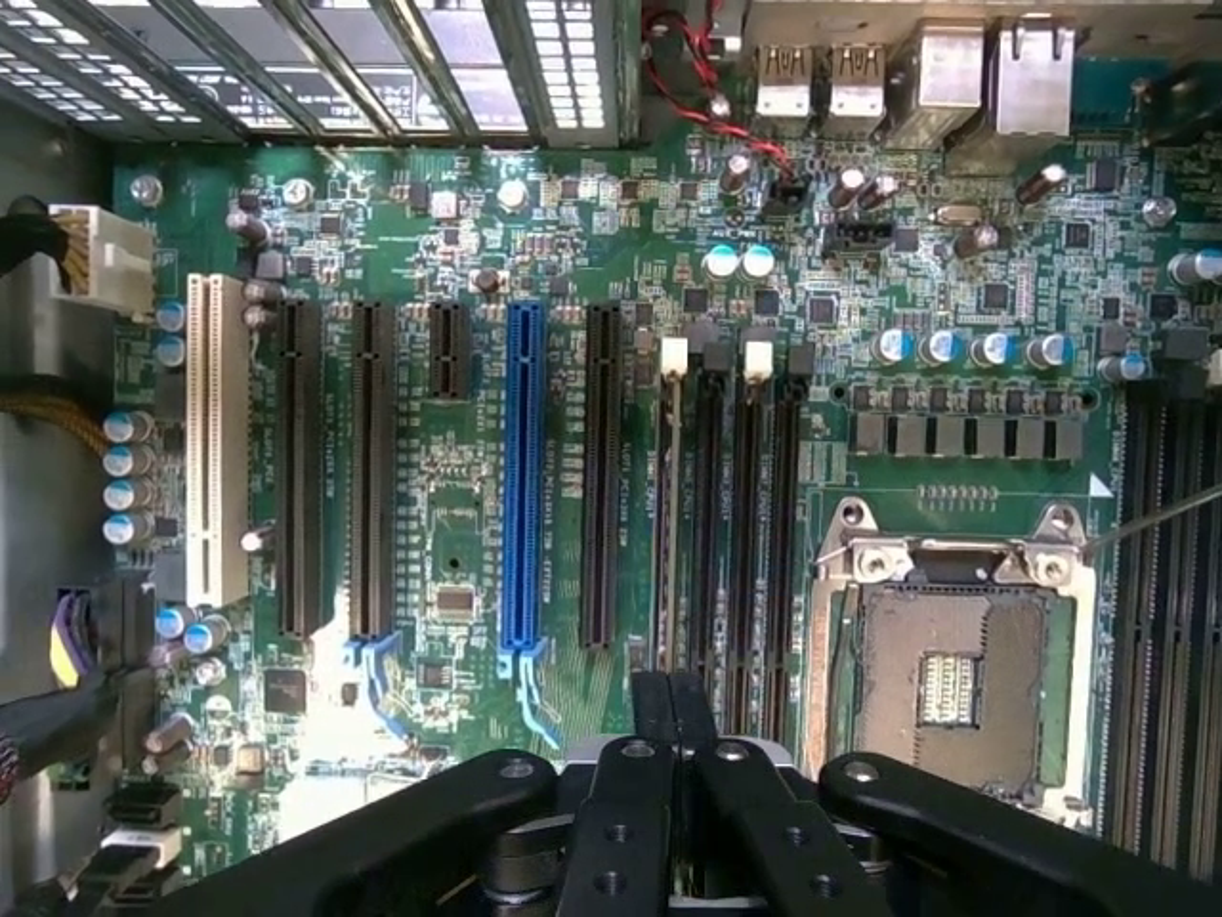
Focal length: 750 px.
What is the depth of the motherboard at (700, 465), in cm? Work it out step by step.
Real size ≈ 26.7 cm
Edges: (128, 495), (1124, 444)
Size in pixels = √((1124 - 128)² + (495 - 444)²) = 997 px
Distance = focal length · real size / size in pixels = 750 · 26.7 / 997 = 20.1 cm
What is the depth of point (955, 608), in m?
0.201
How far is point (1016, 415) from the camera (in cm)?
19.9
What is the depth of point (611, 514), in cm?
20.2
